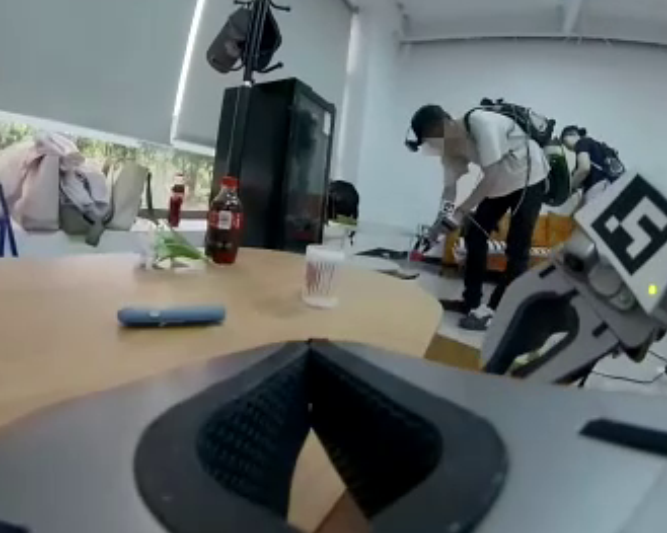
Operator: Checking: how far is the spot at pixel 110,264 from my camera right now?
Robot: 16.2 inches
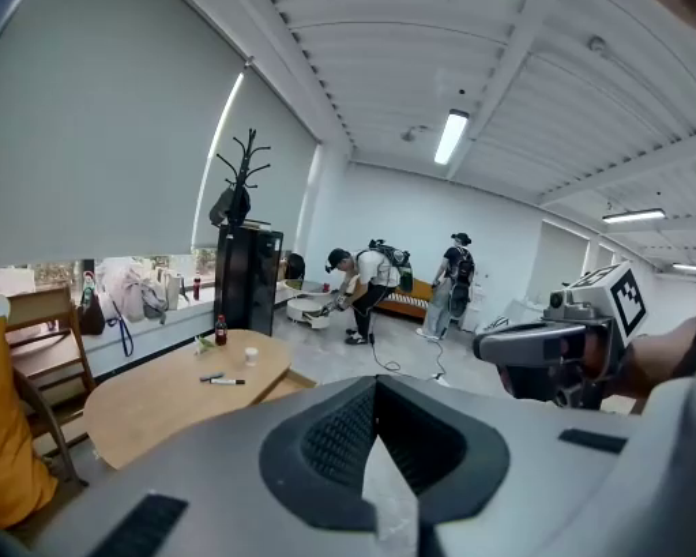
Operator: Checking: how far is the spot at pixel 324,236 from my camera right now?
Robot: 151.7 inches
